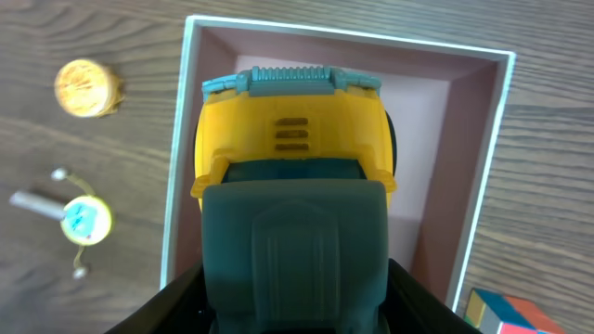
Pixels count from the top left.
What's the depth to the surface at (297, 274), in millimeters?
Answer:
62 mm
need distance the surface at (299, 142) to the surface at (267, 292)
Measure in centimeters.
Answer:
3.4 cm
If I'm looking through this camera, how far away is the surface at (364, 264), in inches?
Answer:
2.5 in
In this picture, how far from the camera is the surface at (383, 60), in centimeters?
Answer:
22.5 cm
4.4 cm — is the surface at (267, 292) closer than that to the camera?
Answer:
Nope
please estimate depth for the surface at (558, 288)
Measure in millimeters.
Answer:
260 mm
